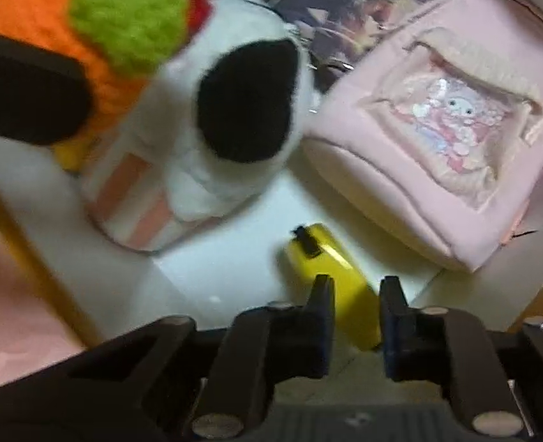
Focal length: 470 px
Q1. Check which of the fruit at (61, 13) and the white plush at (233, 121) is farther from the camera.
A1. The white plush

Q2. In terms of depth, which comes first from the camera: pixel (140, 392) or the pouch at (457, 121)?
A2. Pixel (140, 392)

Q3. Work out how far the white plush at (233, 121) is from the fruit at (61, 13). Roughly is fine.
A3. Approximately 0.08 m

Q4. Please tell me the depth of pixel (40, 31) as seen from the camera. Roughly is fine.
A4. Approximately 0.07 m

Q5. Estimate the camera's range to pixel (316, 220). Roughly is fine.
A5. Approximately 0.23 m

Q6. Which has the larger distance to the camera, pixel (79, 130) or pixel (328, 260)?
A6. Pixel (328, 260)

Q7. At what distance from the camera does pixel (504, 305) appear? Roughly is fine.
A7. Approximately 0.14 m

